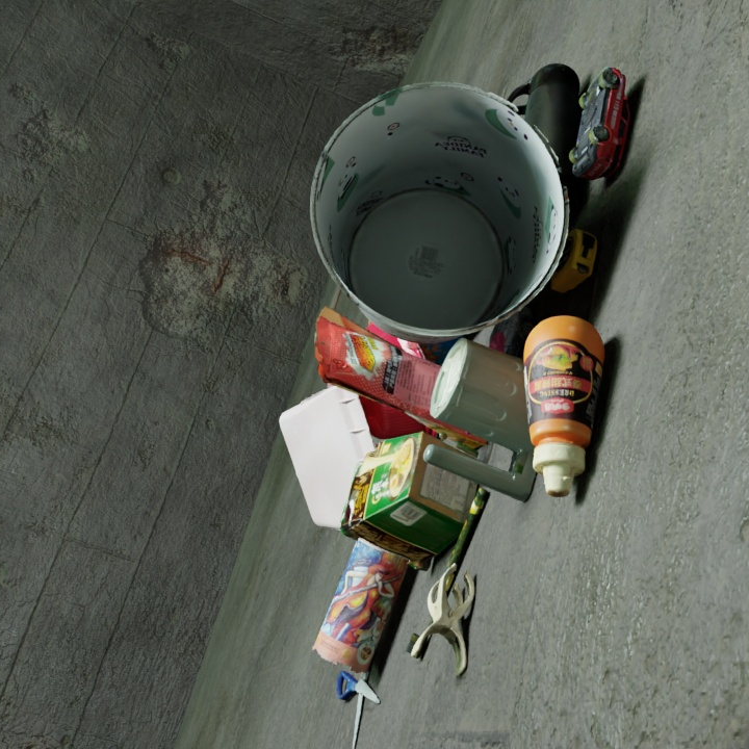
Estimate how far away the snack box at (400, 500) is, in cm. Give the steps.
Endpoints: (438, 440), (384, 550)
Physical span ≈ 13.0 cm
Span in the image = √((438 - 384)² + (550 - 440)²) = 123 px
Focal length ≈ 950 px
Distance from the camera = focal length · physical span / span in the image = 950 · 13.0 / 123 = 100.4 cm
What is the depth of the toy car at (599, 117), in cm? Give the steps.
Endpoints: (613, 67), (591, 180)
Physical span ≈ 11.6 cm
Span in the image = √((613 - 591)² + (180 - 67)²) = 115 px
Distance from the camera = focal length · physical span / span in the image = 950 · 11.6 / 115 = 95.8 cm
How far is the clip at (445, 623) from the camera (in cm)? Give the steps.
Endpoints: (457, 563), (420, 659)
Physical span ≈ 9.5 cm
Span in the image = √((457 - 420)² + (659 - 563)²) = 103 px
Distance from the camera = focal length · physical span / span in the image = 950 · 9.5 / 103 = 87.6 cm
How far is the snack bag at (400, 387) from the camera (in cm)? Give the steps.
Endpoints: (315, 351), (486, 441)
Physical span ≈ 20.8 cm
Span in the image = √((486 - 315)² + (441 - 351)²) = 193 px
Distance from the camera = focal length · physical span / span in the image = 950 · 20.8 / 193 = 102.4 cm
